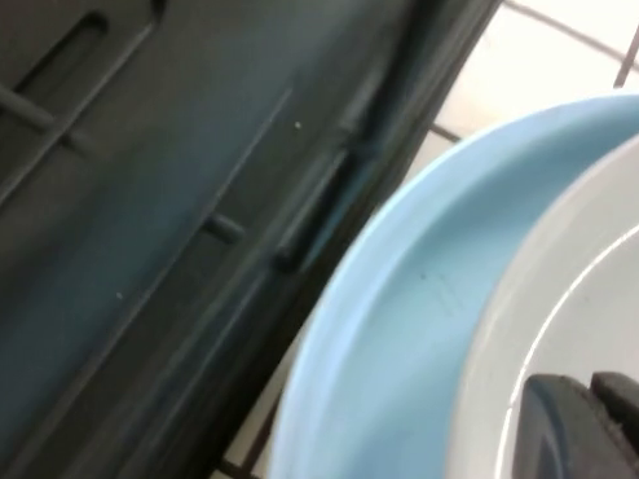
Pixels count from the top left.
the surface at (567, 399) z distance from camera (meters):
0.105
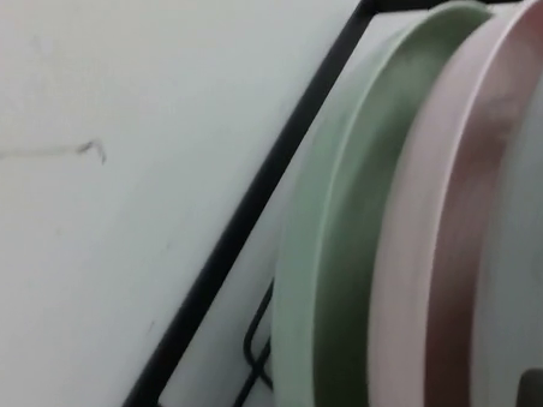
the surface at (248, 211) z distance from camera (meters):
0.319
